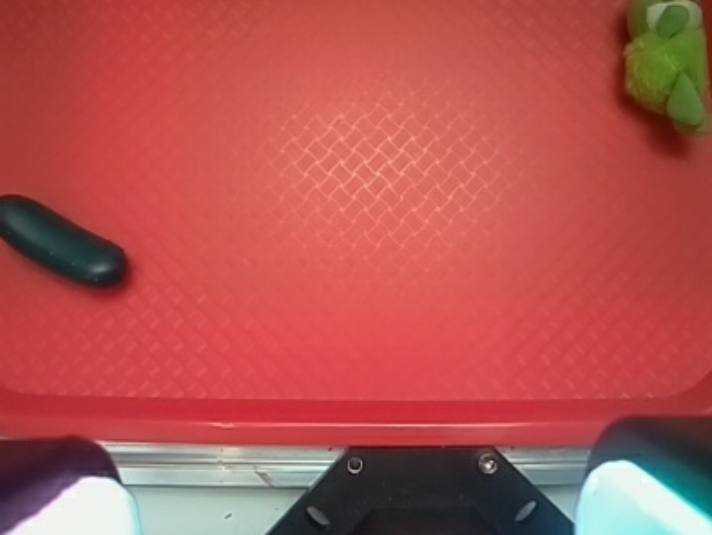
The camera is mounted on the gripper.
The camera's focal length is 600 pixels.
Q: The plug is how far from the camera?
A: no plug visible
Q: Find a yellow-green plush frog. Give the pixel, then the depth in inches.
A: 667,49, 11.0 inches
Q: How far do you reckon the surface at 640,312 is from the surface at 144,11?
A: 12.0 inches
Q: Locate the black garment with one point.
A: can't see any black garment
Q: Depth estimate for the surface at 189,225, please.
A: 12.0 inches
